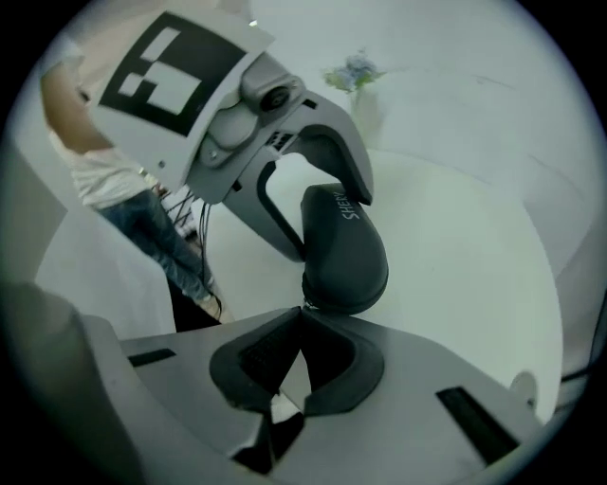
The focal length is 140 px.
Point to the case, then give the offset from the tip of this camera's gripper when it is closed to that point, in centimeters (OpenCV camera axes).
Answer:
[343,251], offset (3.9, -4.3, 0.3)

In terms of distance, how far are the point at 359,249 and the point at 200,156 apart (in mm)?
142

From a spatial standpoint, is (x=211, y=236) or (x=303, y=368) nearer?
(x=303, y=368)

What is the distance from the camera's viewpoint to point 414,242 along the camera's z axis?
0.153 metres

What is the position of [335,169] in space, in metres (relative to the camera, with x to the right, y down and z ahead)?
(0.033, -0.072, 0.137)

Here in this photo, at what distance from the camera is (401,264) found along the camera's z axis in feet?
0.454

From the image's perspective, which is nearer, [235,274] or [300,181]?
[235,274]

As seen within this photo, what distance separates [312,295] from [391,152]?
0.542 meters

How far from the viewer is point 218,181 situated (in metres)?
0.100

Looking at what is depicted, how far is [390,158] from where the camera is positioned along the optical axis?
362 mm

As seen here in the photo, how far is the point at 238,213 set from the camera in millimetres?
113

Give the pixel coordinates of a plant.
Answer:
(357,77)

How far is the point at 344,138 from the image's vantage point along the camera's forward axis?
0.362 ft

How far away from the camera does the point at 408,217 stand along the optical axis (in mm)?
186

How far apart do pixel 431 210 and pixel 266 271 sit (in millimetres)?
266

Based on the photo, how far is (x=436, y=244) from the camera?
0.471ft

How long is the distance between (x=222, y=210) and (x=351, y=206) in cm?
28.1

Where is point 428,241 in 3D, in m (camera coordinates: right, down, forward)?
(0.162, 0.002, 0.150)

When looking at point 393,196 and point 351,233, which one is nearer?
point 351,233
